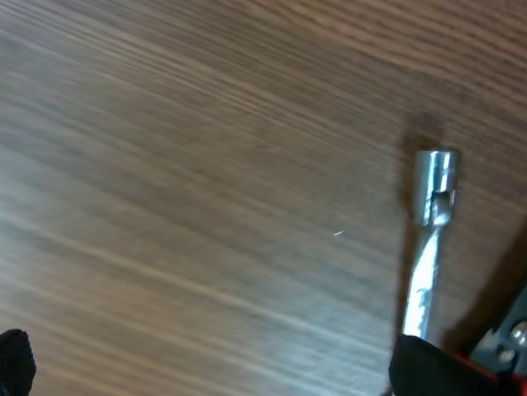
The TCP, moving up or down in the tool frame to center on the red-handled pliers at 513,354, needs to go 6 cm down.
To reach the red-handled pliers at 513,354, the hand has to go right.
Projected onto the approach axis, the distance from the fingertips to the red-handled pliers at 513,354 comes to 6 cm.
